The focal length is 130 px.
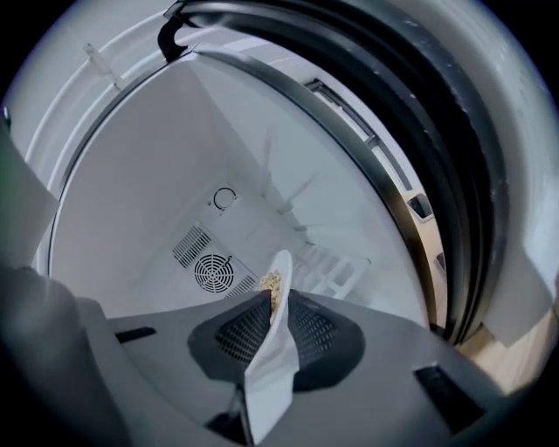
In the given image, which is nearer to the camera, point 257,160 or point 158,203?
point 257,160

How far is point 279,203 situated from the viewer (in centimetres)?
18.0

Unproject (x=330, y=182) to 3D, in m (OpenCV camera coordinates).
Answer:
(0.031, -0.026, 0.074)

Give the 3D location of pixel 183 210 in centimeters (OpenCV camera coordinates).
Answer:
(-18.9, -2.8, 23.0)

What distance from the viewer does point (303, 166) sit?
0.081 meters

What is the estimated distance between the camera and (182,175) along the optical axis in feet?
0.523

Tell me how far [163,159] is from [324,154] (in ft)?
0.545

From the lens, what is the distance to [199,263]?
0.779 feet

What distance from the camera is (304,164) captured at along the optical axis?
0.259 feet

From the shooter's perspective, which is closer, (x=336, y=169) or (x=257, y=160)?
(x=336, y=169)

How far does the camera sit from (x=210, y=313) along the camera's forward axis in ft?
0.203

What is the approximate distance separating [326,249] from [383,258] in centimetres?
9.1

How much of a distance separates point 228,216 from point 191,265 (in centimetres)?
13.0

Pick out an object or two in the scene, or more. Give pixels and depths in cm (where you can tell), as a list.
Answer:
- round fan grille (213, 271): 23.9 cm
- wire shelf (336, 266)

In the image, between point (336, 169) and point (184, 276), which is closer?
point (336, 169)

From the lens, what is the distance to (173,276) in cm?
22.8

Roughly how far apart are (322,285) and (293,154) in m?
0.130

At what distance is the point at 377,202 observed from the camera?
0.065 m
